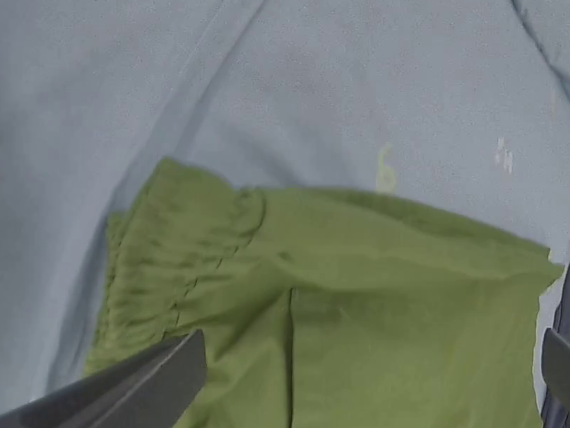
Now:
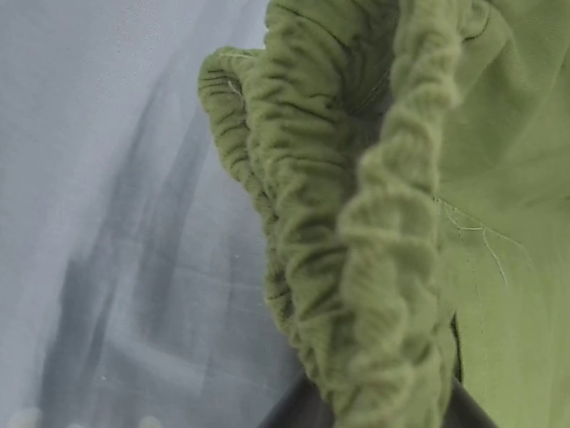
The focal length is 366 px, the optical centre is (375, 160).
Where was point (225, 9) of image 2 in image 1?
[183, 102]
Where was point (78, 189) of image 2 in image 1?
[67, 264]
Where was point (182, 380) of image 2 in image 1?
hidden
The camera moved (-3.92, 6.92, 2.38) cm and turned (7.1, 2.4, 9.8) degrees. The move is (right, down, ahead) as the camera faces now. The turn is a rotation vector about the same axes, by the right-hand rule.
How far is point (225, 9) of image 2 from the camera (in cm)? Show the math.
Match in image 1: (183, 102)
Lens distortion: too large to triangulate
Estimated depth: about 13.5 cm
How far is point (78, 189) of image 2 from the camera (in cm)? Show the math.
Match in image 1: (67, 264)
Lens distortion: too large to triangulate
Estimated depth: about 8.2 cm
